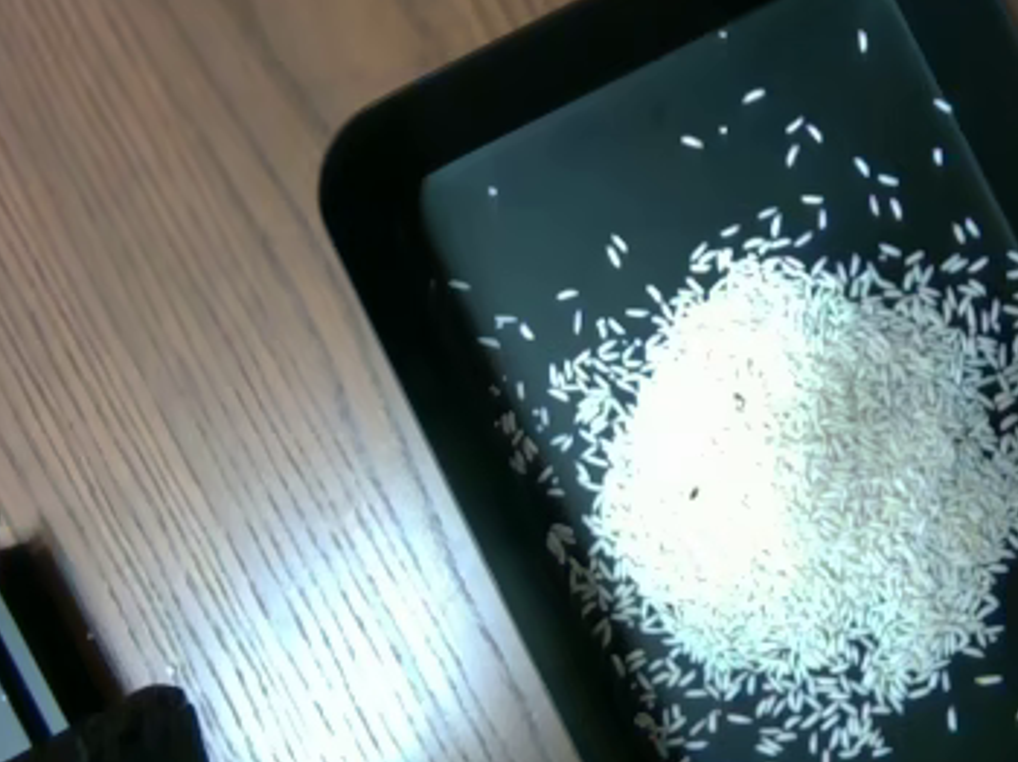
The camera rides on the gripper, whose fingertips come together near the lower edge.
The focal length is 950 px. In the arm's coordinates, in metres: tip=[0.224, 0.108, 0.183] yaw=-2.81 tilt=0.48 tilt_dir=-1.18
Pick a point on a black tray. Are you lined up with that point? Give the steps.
Black tray: pixel (481, 199)
Spot straight below the gripper: (660, 525)
Error right in the image ≈ -0.055 m
Error up in the image ≈ 0.098 m
Image right, in the arm's axes = (cos(yaw), sin(yaw)) = (cos(-2.81), sin(-2.81)) = (-0.946, -0.326)
Image up, in the arm's axes = (-sin(yaw), cos(yaw)) = (0.326, -0.946)
Move = error right · image right + error up · image up = -0.055 · (-0.946, -0.326) + 0.098 · (0.326, -0.946) = (0.084, -0.075) m
Target = tip + move = (0.224, 0.108) + (0.084, -0.075) = (0.308, 0.033) m
Length of the move = √(0.084² + (-0.075)²) = 0.113 m
Lined up (within 0.02 m)? 0.113 ≥ 0.02, so no
